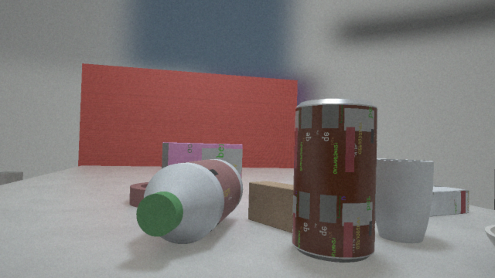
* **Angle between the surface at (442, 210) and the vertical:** 0°
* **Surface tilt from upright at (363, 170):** 0°
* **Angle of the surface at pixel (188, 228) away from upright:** 37°
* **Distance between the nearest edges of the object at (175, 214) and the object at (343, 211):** 0.059 m
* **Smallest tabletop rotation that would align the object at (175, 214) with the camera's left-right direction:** 80°
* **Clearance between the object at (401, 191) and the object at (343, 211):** 0.030 m
